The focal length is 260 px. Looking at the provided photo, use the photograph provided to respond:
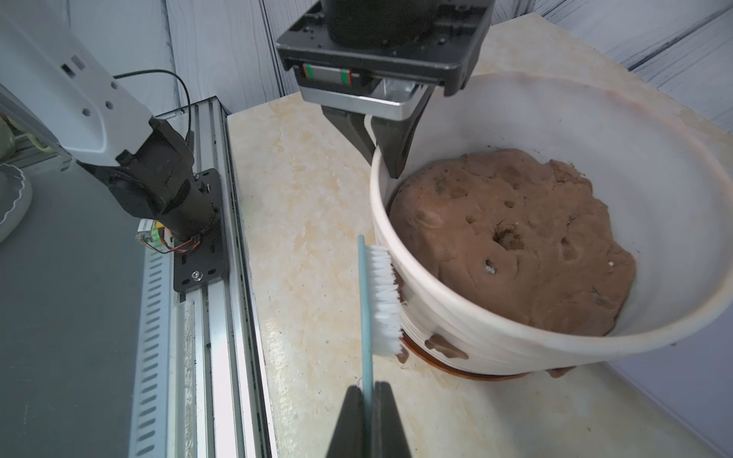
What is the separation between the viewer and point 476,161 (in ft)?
0.748

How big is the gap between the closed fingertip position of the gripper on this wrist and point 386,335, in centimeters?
2.0

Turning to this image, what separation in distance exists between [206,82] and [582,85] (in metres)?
0.633

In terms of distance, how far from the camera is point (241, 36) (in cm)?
52.6

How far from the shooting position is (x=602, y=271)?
0.172 m

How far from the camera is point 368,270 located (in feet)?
0.414

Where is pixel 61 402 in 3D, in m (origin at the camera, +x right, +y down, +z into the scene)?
(-0.342, 0.173, 0.290)

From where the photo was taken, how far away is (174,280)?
0.341 metres

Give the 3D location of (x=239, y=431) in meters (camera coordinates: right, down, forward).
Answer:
(-0.125, 0.182, 0.260)

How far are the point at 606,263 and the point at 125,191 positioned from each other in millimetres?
436

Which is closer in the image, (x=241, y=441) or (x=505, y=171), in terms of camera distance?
(x=505, y=171)

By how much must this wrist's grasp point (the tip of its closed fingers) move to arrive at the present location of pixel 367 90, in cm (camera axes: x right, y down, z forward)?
(0.2, -12.3, 3.9)

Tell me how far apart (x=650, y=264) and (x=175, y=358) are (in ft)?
1.464

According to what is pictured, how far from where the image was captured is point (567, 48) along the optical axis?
0.486m

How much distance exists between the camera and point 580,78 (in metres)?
0.445

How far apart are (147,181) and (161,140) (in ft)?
0.152

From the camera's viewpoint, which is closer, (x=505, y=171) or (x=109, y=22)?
(x=505, y=171)

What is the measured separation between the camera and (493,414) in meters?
0.241

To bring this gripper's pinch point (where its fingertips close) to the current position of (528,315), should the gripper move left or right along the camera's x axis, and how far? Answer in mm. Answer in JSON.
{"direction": "right", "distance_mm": 105}

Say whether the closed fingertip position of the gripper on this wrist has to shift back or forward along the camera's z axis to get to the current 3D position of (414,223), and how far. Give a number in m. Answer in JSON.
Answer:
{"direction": "forward", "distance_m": 0.105}

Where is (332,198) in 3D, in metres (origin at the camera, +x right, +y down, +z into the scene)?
(-0.045, -0.055, 0.384)

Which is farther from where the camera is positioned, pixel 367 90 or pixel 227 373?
pixel 227 373

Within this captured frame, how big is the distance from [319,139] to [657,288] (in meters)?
0.435

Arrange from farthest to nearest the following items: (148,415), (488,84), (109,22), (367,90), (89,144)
(109,22)
(148,415)
(89,144)
(488,84)
(367,90)

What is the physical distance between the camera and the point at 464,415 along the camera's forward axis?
0.243 meters

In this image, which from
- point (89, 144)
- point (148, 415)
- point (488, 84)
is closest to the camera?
point (488, 84)

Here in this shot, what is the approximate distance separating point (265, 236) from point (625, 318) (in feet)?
1.212
